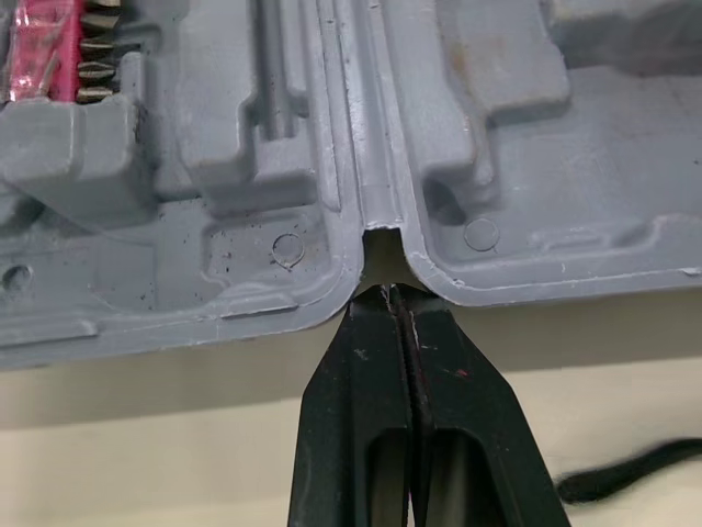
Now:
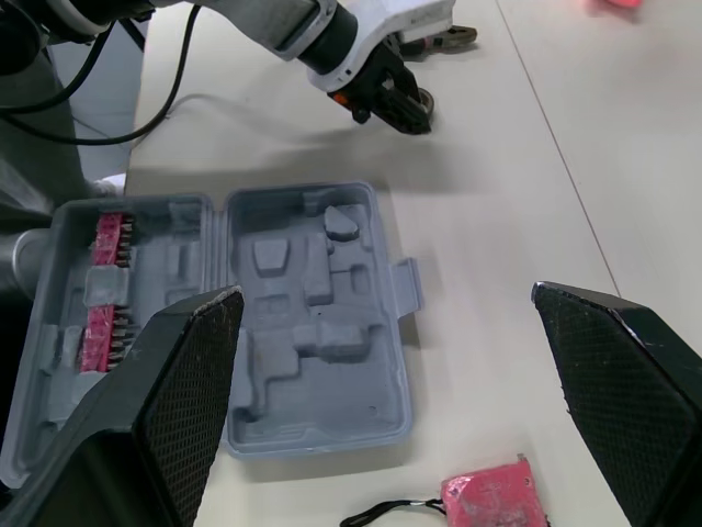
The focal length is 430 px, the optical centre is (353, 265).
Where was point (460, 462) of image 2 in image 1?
out of view
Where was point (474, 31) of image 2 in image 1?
out of view
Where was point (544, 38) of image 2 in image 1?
out of view
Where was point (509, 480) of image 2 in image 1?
out of view
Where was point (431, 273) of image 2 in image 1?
out of view
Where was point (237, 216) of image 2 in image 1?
out of view
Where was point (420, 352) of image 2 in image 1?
out of view
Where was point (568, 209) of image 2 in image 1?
out of view
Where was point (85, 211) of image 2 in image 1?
out of view
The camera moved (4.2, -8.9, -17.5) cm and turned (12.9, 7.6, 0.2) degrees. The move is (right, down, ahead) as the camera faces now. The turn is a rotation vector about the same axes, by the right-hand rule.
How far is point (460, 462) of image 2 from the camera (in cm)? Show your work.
Same point in image 1: out of view, so can't triangulate
Depth ≈ 27.7 cm
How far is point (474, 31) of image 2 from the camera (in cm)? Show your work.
Same point in image 1: out of view, so can't triangulate
Depth ≈ 45.3 cm
